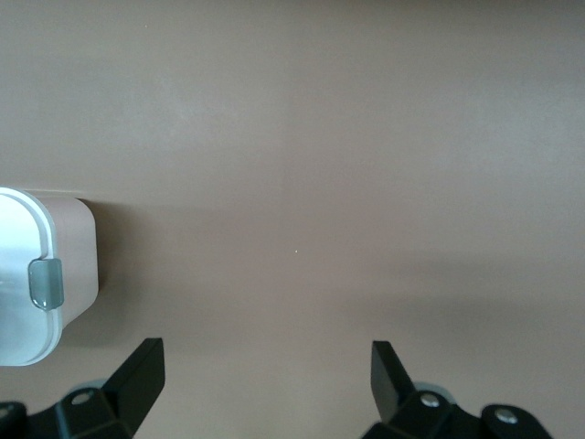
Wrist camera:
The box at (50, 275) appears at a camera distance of 438 millimeters.
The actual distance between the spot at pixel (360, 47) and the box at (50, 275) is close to 532 millimeters.
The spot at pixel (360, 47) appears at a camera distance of 533 millimeters.
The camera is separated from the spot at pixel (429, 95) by 538 millimeters.
